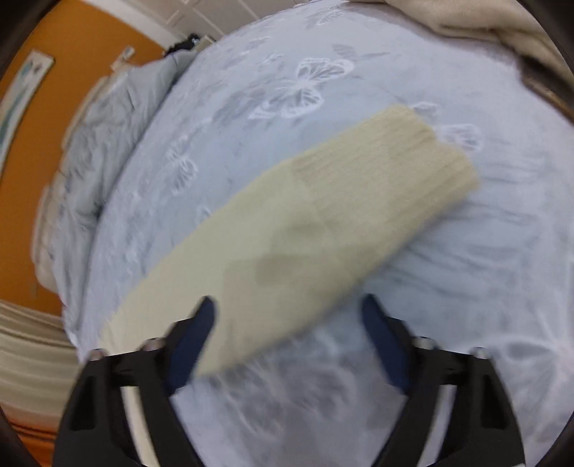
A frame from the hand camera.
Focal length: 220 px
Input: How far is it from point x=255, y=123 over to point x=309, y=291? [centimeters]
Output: 17.6cm
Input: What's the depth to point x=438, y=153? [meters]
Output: 0.103m
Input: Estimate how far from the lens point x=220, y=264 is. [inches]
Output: 6.6in
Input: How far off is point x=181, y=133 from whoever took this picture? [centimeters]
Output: 33.0cm
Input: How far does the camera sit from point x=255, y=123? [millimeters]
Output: 205mm
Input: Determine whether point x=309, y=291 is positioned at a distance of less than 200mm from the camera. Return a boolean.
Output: true
